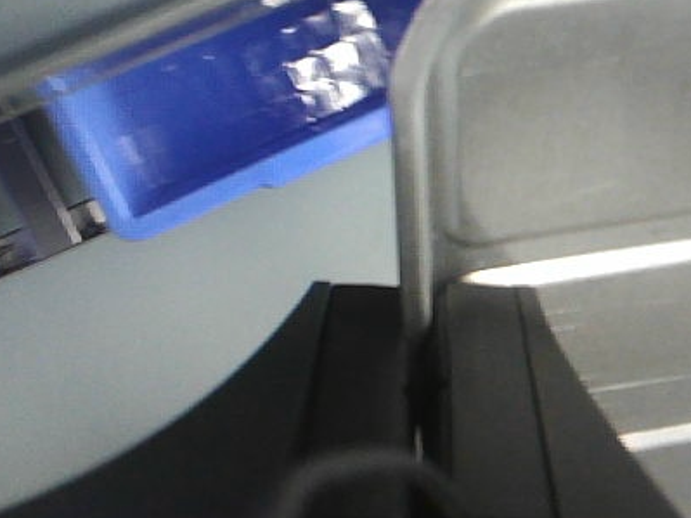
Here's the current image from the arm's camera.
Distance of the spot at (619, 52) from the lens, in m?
About 0.120m

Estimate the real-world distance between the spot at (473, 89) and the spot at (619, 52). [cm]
About 2.2cm

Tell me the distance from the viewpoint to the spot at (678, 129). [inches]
About 5.0in

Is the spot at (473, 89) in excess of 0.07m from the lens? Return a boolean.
True

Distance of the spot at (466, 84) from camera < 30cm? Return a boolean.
True

